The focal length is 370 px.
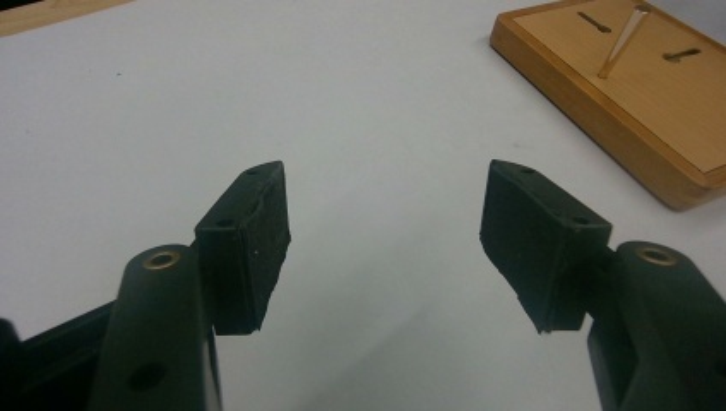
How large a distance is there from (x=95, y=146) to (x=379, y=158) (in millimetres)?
166

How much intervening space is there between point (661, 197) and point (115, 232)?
281mm

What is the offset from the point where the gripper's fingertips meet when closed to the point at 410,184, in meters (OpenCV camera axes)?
(0.021, -0.007, 0.095)

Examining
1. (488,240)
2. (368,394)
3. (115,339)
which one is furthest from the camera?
(368,394)

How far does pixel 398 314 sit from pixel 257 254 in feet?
0.30

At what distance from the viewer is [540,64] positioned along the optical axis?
24.7 centimetres

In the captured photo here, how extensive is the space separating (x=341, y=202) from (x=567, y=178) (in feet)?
0.42

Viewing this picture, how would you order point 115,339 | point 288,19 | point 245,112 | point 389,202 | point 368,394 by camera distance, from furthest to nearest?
point 288,19, point 245,112, point 389,202, point 368,394, point 115,339

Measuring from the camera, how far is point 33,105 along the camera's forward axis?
23.5 centimetres

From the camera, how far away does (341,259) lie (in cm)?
17.4

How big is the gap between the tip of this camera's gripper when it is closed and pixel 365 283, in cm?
7.1

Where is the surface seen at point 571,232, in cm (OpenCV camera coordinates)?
(4.2, 0.5, 7.5)

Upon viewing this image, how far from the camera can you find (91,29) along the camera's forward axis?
11.52 inches

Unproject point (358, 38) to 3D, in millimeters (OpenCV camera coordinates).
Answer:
(-4, -132, 292)

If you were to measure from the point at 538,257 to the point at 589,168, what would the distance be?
16.0 centimetres

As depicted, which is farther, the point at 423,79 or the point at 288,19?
the point at 288,19

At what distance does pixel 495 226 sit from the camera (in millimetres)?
102

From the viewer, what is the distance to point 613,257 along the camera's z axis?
0.07 m

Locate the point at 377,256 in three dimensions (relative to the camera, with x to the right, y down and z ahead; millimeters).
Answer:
(7, 24, 176)

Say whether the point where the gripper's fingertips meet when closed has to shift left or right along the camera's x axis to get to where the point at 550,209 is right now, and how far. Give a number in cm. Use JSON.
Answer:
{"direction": "right", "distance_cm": 3.6}

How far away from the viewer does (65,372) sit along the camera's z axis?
0.200ft

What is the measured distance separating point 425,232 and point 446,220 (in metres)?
0.01

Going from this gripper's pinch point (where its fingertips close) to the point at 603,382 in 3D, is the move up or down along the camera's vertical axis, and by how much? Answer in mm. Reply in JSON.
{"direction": "down", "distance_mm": 37}

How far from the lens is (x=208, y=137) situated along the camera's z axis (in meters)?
0.22

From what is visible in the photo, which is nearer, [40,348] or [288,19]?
[40,348]

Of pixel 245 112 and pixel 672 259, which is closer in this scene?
pixel 672 259

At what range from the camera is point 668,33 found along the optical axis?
0.26m
